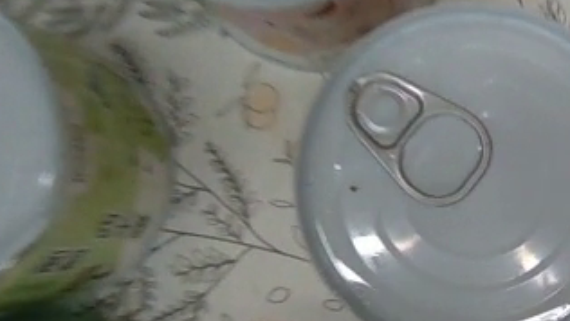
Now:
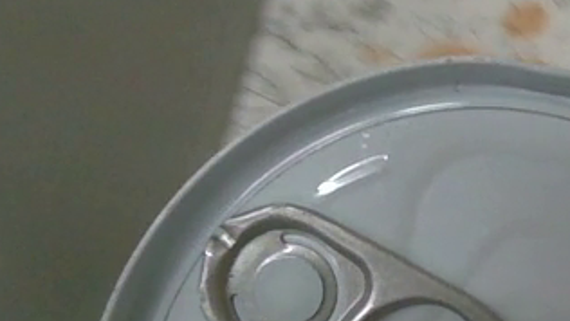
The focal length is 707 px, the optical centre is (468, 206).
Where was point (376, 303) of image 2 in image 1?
moved
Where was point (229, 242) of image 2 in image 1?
moved
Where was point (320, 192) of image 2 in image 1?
moved
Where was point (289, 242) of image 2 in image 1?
moved
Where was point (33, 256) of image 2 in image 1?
out of view
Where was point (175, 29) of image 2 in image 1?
out of view
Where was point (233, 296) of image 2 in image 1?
moved
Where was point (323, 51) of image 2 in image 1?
out of view
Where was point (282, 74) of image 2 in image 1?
out of view
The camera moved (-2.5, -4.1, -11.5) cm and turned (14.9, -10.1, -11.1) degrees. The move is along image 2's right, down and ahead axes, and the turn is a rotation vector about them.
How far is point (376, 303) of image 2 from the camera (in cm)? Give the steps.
Same point in image 1: it moved, so can't triangulate
Estimated depth ≈ 8.1 cm
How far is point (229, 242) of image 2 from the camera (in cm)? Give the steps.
Same point in image 1: it moved, so can't triangulate
Estimated depth ≈ 8.4 cm
